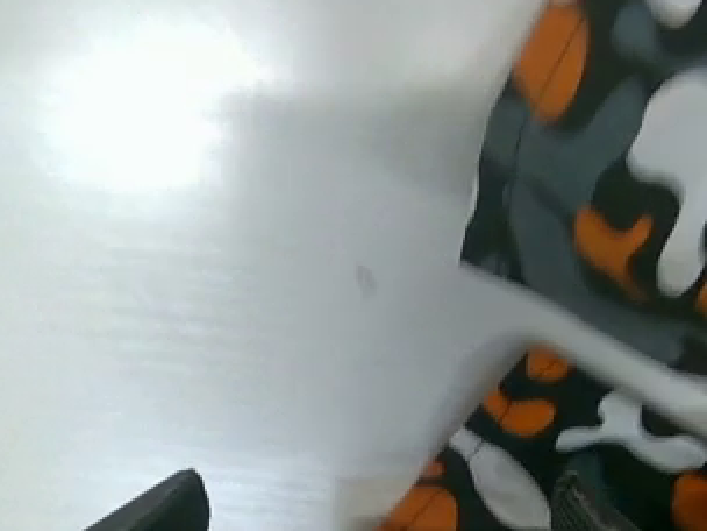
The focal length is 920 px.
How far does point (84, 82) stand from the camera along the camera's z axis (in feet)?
0.79

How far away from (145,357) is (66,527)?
59mm

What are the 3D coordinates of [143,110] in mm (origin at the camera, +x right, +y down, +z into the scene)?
(-53, -38, 242)

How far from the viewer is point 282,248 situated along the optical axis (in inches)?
9.80

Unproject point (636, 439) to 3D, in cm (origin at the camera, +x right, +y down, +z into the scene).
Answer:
(8.2, 5.0, 25.6)

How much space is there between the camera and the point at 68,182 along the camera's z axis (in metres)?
0.25

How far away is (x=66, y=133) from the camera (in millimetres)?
244

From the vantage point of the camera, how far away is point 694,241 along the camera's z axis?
0.806 ft

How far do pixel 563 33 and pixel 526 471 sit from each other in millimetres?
119

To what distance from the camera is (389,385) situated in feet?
0.84

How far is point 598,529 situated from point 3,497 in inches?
8.13

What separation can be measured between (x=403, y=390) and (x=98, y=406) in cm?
8.6

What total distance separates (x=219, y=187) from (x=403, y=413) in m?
0.08

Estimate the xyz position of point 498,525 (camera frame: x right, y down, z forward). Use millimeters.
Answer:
(42, 76, 258)

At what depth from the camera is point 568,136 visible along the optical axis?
239 mm

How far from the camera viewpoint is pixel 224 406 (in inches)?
10.18

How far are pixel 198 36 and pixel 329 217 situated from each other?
0.180 ft

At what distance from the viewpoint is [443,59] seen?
0.783 feet
